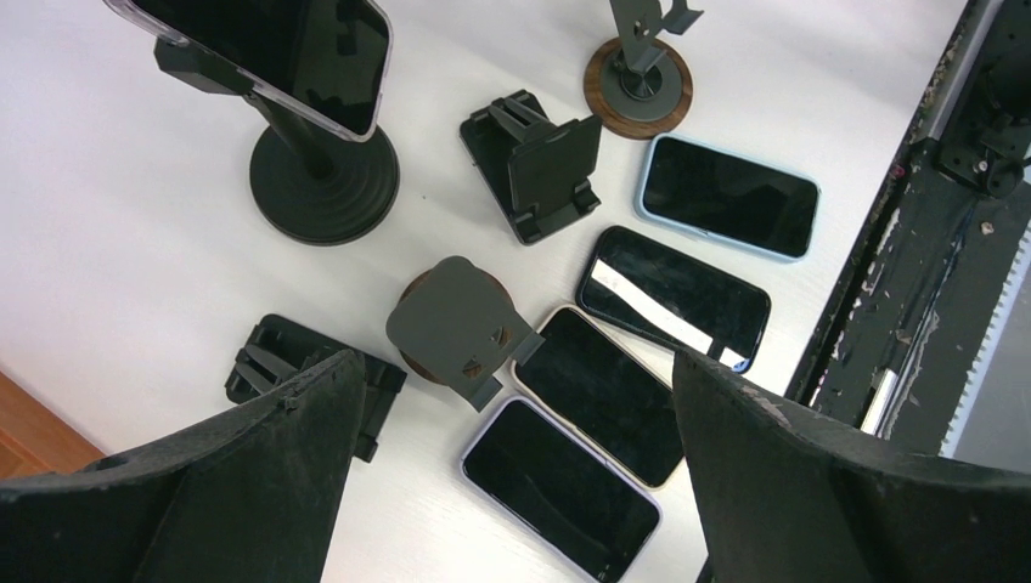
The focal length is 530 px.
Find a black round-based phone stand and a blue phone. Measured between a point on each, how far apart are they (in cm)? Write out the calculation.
Black round-based phone stand: at (327, 207), depth ≈ 39.6 cm
Blue phone: at (714, 194), depth ≈ 43.3 cm
Gap in the image plane ≈ 30.6 cm
Depth gap = 43.3 − 39.6 = 3.7 cm
Straight-line distance = √(gap in the image plane² + depth gap²) = √(30.6² + 3.7²) = 30.8 cm
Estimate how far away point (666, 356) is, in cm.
41.9
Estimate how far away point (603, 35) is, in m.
0.451
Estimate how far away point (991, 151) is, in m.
0.458
